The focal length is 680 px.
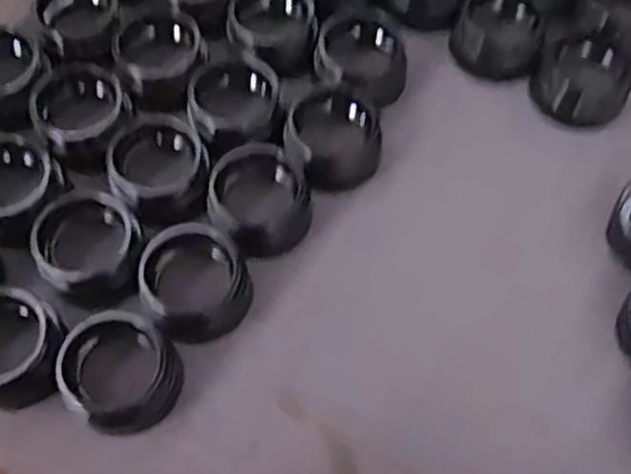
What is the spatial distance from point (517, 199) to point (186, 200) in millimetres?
226

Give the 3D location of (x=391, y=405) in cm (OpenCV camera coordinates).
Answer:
(4.7, 10.5, 40.9)

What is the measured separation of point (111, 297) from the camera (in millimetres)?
426

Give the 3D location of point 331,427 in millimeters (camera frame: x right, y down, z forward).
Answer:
(10, 114, 393)

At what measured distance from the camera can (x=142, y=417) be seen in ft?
1.23

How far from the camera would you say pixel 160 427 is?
1.246 feet

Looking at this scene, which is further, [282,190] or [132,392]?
[282,190]

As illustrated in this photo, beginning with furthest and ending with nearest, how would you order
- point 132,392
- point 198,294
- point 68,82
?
point 68,82
point 198,294
point 132,392

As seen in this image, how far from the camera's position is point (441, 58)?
1.728ft

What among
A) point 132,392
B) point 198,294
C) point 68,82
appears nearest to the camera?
point 132,392

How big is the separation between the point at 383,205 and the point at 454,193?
52mm

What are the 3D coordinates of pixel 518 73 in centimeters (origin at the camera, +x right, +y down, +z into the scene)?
(14.9, -11.7, 51.3)

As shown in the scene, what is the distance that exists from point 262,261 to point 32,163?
6.28 inches

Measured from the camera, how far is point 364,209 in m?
0.46

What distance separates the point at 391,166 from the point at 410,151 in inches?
0.75

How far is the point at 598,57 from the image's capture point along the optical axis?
1.606ft

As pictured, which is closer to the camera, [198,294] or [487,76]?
[198,294]

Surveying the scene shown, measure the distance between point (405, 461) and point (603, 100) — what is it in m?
0.29

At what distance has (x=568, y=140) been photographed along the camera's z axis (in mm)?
500

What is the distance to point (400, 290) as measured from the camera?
44.4cm

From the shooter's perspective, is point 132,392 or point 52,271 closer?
point 132,392

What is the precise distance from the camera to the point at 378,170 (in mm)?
477

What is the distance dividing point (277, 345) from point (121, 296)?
0.334ft
